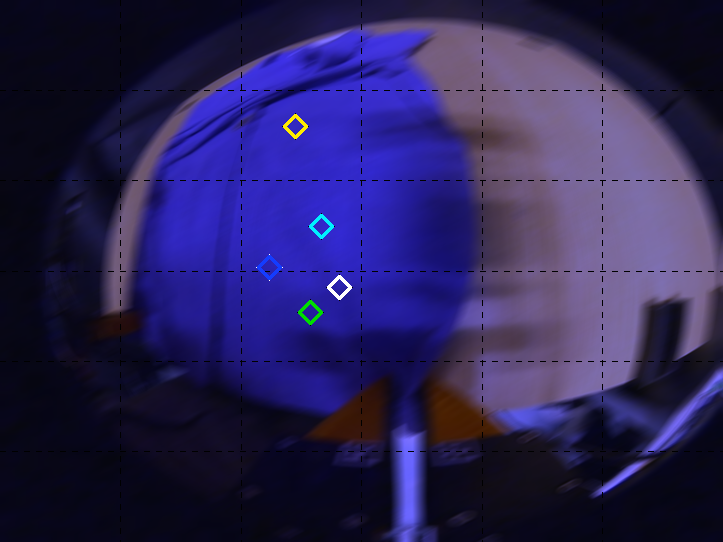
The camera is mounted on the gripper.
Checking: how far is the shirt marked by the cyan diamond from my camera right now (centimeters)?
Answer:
14.6 centimetres
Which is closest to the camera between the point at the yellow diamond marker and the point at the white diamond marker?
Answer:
The point at the white diamond marker
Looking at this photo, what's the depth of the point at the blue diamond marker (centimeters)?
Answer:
15.2 centimetres
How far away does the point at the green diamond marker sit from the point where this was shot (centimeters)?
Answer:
14.0 centimetres
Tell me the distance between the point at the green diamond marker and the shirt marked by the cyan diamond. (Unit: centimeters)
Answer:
6.0 centimetres
